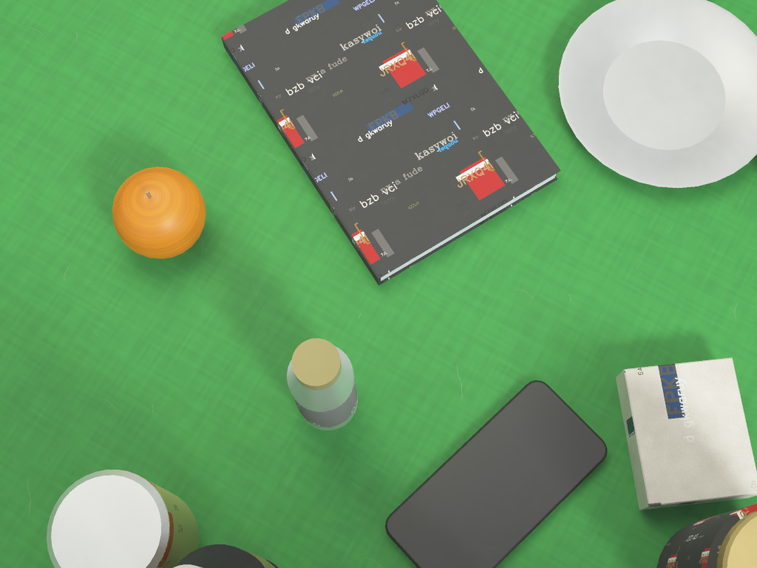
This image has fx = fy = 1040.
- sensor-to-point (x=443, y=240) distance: 30.9 inches.
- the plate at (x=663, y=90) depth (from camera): 32.4 inches.
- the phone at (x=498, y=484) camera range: 28.7 inches.
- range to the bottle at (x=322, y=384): 25.0 inches.
